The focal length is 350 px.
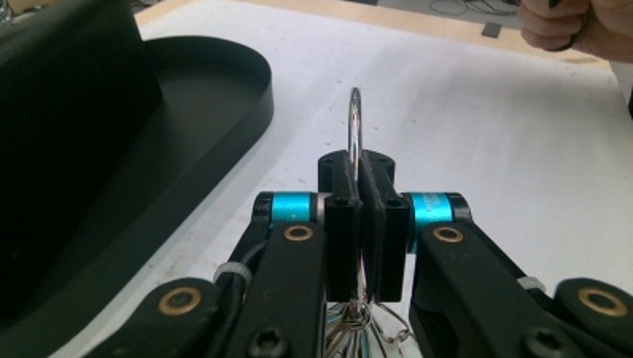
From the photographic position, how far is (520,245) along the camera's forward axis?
19.6cm

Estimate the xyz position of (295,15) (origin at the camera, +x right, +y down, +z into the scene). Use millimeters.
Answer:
(-27, -204, 428)

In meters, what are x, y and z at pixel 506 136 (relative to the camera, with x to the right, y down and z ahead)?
(0.148, -0.034, 0.265)

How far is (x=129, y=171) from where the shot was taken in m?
0.237

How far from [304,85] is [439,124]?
0.124 metres

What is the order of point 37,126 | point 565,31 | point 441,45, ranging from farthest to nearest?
point 441,45
point 565,31
point 37,126

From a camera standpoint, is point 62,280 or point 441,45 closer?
point 62,280

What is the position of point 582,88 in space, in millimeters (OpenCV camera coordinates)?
(249, -85, 315)

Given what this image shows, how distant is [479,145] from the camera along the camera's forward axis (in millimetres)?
257

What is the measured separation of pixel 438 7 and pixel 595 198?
2.291m

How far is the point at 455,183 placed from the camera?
229 mm

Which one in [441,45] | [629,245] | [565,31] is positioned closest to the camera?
[629,245]

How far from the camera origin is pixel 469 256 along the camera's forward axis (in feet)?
0.210

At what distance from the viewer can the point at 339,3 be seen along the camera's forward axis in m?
0.490

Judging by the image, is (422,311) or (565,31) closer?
(422,311)

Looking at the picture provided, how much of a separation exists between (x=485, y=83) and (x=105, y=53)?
309mm

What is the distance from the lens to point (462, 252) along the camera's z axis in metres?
0.066

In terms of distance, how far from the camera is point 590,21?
25.7cm

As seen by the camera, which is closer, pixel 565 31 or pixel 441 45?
pixel 565 31

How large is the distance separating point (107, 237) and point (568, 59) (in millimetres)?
446

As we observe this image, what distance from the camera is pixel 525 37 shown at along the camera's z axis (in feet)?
0.917

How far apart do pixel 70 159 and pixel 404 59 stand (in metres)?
0.296

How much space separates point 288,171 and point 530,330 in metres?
0.199
